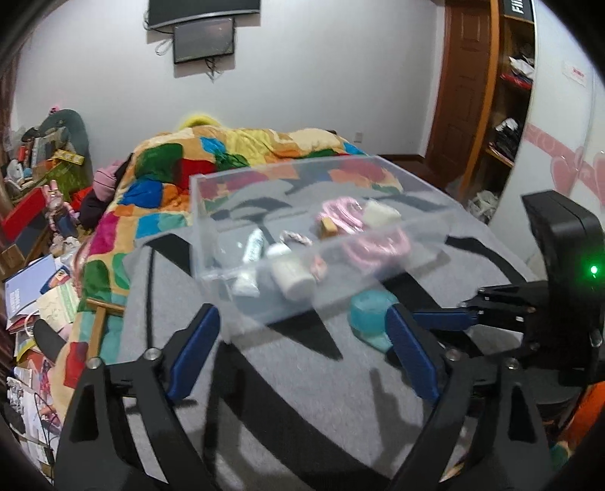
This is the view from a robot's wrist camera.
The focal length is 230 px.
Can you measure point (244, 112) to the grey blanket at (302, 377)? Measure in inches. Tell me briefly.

The grey blanket at (302, 377) lies at a distance from point (244, 112) of about 67.4 in.

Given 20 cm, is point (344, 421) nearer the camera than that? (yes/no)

Yes.

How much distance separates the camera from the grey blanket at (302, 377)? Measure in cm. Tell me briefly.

The grey blanket at (302, 377) lies at roughly 14.7 cm from the camera.

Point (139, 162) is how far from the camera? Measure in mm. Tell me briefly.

Point (139, 162) sits 525 mm from the camera.

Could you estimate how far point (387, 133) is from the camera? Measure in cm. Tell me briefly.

The range from the camera to point (387, 133) is 198.0 cm.

